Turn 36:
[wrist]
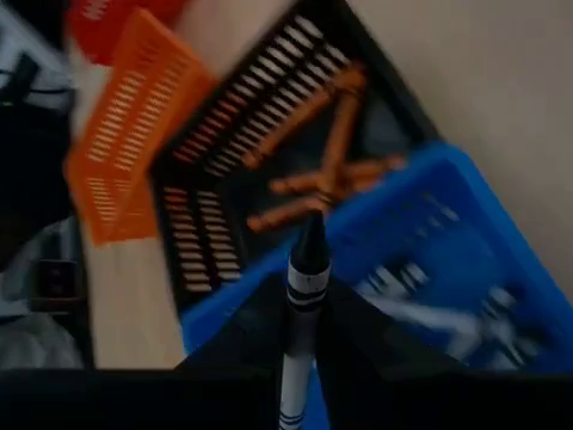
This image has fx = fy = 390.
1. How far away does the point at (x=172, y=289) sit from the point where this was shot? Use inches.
8.0 inches
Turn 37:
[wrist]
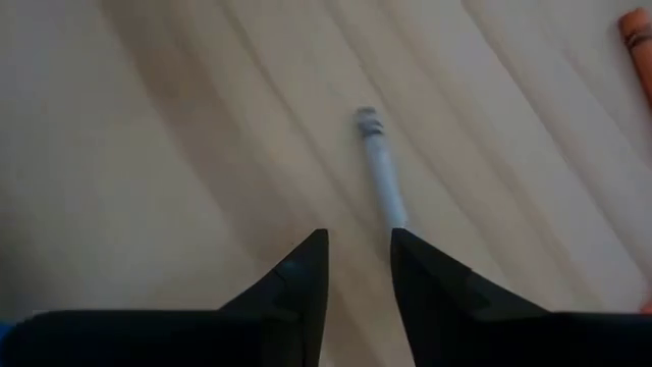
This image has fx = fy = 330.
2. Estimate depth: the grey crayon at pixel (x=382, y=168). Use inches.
5.7 inches
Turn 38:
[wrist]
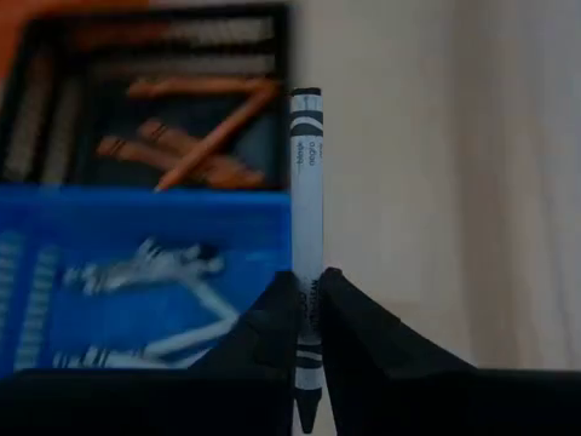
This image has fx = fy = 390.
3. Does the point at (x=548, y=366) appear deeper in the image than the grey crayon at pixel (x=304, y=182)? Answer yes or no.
yes
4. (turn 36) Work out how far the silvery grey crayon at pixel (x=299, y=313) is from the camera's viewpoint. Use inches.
3.3 inches
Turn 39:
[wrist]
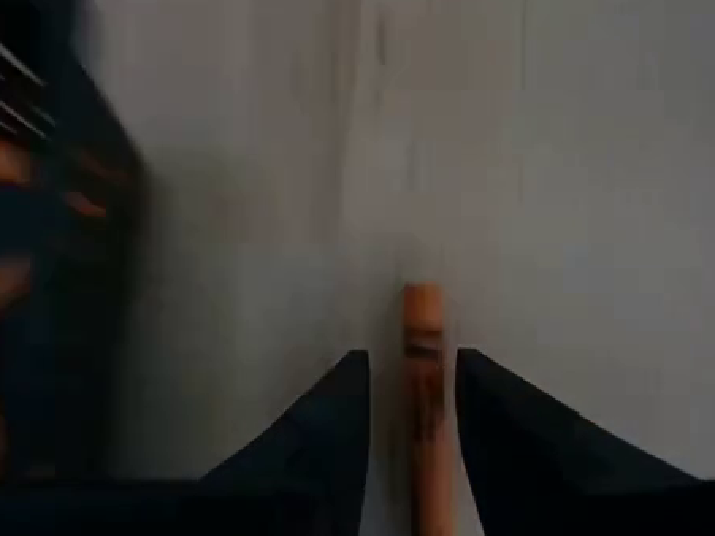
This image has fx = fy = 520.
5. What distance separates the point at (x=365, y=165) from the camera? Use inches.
4.6 inches
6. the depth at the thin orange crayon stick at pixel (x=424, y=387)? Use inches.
4.3 inches
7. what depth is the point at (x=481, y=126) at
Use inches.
4.6 inches
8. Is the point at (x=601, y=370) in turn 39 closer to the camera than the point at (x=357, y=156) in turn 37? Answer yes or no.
yes
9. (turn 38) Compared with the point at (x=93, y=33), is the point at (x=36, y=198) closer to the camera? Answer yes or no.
yes
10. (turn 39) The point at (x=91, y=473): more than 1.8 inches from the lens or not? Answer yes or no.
yes
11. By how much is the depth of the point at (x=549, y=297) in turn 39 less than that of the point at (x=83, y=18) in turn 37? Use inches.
1.5 inches
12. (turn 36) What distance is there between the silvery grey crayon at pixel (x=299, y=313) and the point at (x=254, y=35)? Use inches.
10.1 inches
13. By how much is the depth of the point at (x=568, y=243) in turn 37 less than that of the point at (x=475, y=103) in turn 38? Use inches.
3.8 inches
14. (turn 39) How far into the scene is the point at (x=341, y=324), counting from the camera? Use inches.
4.6 inches
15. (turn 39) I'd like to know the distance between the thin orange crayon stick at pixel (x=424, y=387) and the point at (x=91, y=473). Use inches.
2.9 inches
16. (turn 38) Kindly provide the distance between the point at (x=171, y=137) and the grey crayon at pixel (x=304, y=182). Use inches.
6.3 inches
